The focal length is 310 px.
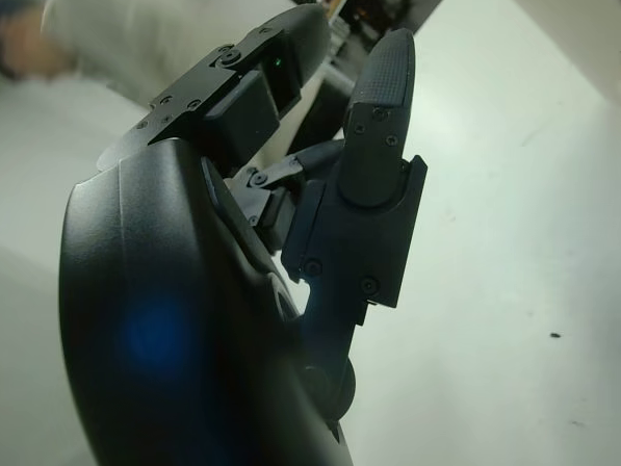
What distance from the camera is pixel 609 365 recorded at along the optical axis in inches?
5.64

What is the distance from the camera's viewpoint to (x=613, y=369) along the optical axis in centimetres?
14.1

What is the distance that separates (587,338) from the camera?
0.155 metres

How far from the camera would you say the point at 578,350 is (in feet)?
0.512

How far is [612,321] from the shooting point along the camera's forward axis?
14.9cm

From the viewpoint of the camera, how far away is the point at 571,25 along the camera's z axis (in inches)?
5.28

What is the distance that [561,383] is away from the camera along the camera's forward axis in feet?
0.514
